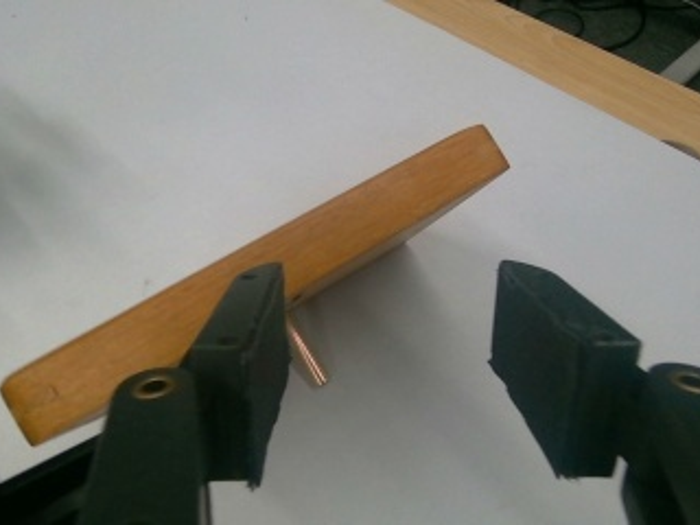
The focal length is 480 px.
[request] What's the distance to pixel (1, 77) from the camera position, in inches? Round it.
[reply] 15 in.
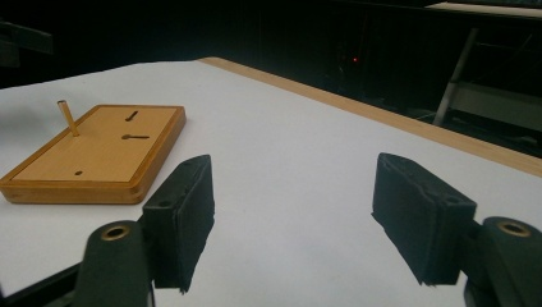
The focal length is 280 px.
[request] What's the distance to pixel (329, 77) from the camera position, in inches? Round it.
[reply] 80 in.
